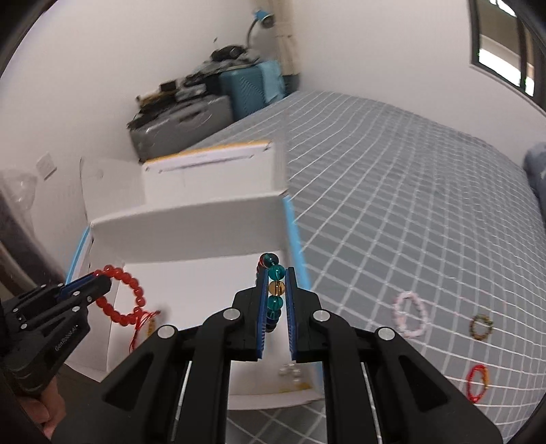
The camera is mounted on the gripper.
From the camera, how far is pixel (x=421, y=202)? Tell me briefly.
Looking through the camera, pixel (x=421, y=202) is about 441 millimeters away.

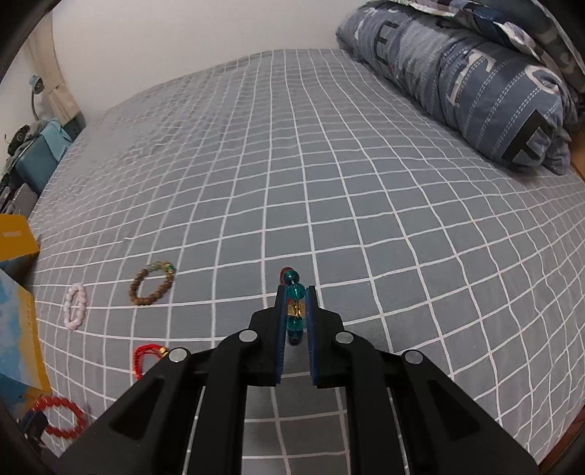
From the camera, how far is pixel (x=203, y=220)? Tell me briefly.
Looking through the camera, pixel (x=203, y=220) is about 263 millimeters away.

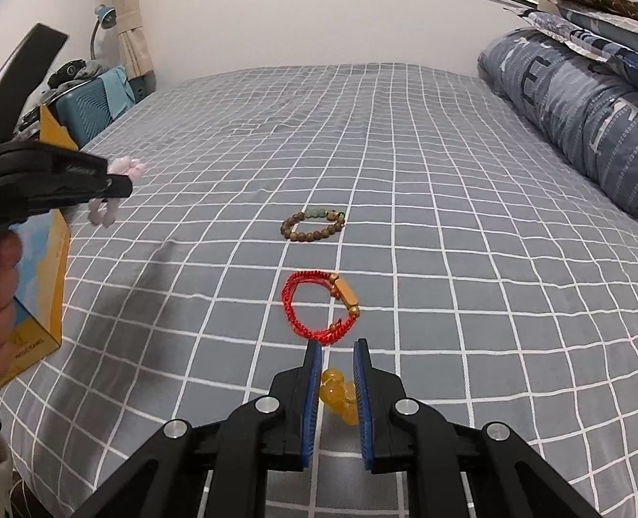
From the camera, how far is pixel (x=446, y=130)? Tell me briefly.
Looking through the camera, pixel (x=446, y=130) is about 568 millimeters away.

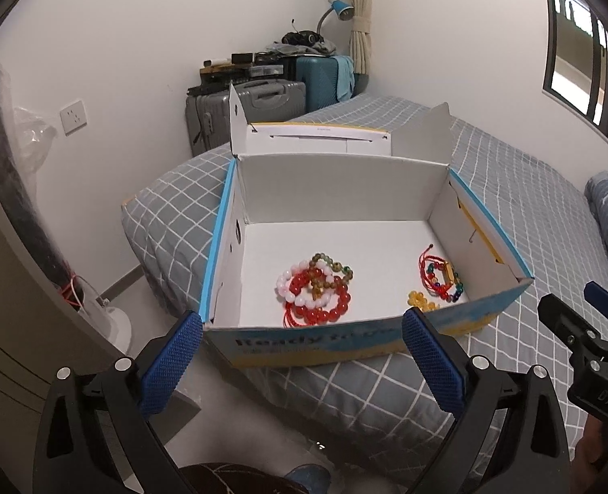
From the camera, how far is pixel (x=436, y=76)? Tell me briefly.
Looking through the camera, pixel (x=436, y=76) is about 917 millimeters away.

